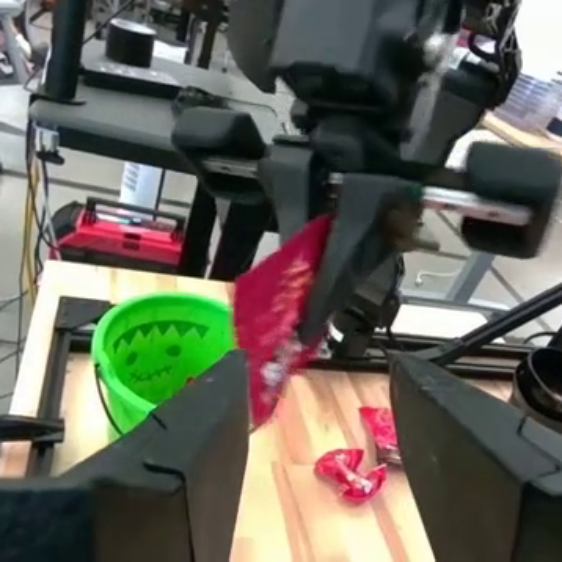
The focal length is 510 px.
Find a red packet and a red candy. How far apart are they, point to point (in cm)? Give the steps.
Red packet: pixel (277, 284), depth ≈ 21.0 cm
Red candy: pixel (336, 467), depth ≈ 53.4 cm
Gap in the image plane ≈ 20.2 cm
Depth gap = 53.4 - 21.0 = 32.4 cm
Distance = √(gap in the image plane² + depth gap²) = √(20.2² + 32.4²) = 38.2 cm
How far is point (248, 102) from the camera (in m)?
1.087
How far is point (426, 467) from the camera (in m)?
0.087
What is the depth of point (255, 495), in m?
0.502
